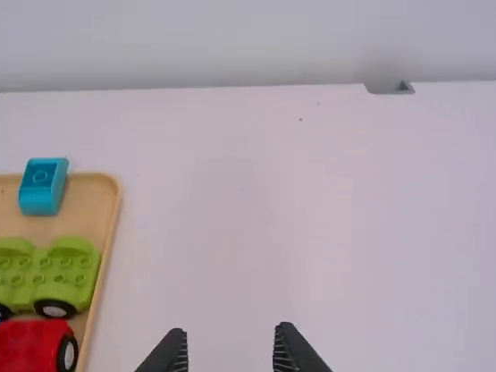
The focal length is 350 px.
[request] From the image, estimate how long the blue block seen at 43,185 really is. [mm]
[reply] 57
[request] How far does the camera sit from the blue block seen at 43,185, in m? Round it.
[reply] 0.32
